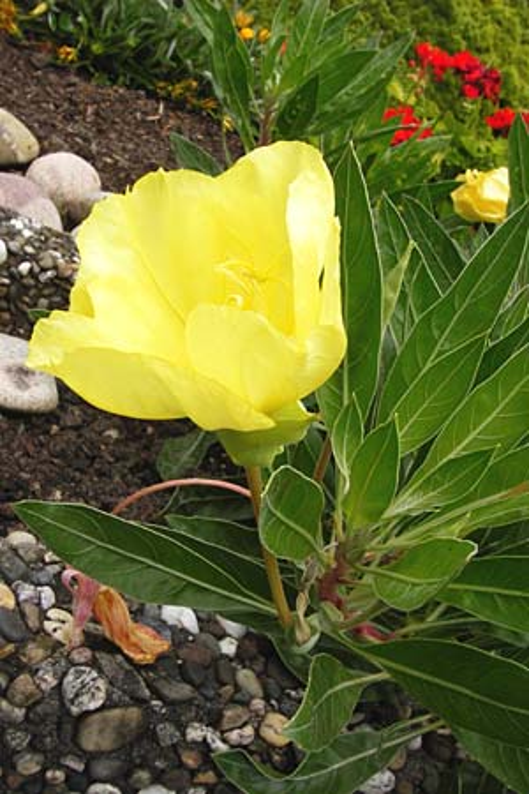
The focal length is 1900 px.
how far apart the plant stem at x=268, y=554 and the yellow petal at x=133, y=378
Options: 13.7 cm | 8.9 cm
13.7 cm

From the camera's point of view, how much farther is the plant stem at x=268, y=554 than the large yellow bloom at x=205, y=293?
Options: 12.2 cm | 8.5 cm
8.5 cm

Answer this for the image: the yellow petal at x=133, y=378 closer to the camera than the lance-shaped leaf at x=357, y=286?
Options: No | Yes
Yes

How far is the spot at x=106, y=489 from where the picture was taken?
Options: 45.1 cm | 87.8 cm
87.8 cm

